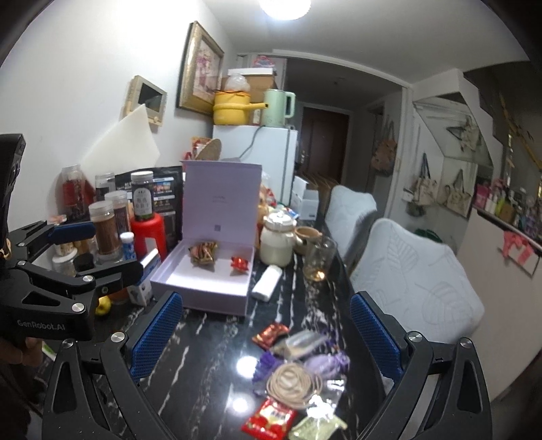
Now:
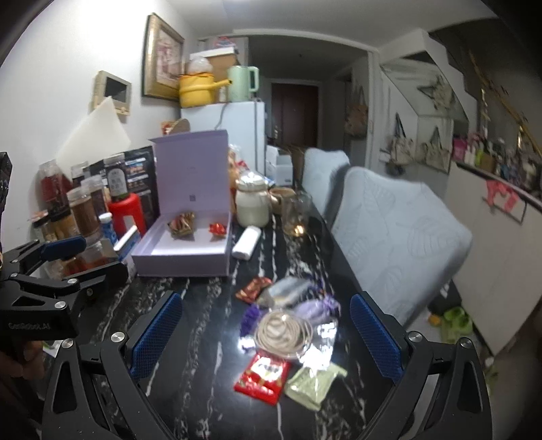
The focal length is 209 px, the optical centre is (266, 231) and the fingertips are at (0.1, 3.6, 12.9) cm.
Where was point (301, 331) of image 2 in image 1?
[312, 385]
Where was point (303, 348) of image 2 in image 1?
[311, 398]
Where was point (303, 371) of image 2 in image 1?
[307, 420]
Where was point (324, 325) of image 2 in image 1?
[333, 381]
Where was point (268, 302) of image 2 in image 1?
[283, 351]
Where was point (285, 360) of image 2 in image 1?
[292, 409]
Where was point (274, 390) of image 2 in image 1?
[279, 434]
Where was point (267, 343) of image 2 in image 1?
[278, 392]
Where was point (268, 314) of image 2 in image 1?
[283, 366]
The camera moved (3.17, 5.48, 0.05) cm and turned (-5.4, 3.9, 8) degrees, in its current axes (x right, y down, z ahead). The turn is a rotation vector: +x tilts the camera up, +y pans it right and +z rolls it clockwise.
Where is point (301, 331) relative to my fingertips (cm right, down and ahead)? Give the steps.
In image 1: (312, 385)
Lens distortion: too large to triangulate
Depth by eye ≈ 27.4 cm
Right of the camera ≈ 5.1 cm
Down from the camera ≈ 14.6 cm
From the fingertips = (right, down, depth) − fingertips = (5.1, 14.6, 27.4) − (0.1, 3.6, 12.9) = (5.0, 11.0, 14.5) cm
Would closing now pinch that exact spot? no
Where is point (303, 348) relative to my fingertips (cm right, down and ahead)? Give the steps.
In image 1: (311, 398)
Lens distortion: too large to triangulate
Depth by eye ≈ 25.7 cm
Right of the camera ≈ 5.2 cm
Down from the camera ≈ 16.5 cm
From the fingertips = (right, down, depth) − fingertips = (5.2, 16.5, 25.7) − (0.1, 3.6, 12.9) = (5.1, 12.9, 12.8) cm
Would closing now pinch that exact spot? no
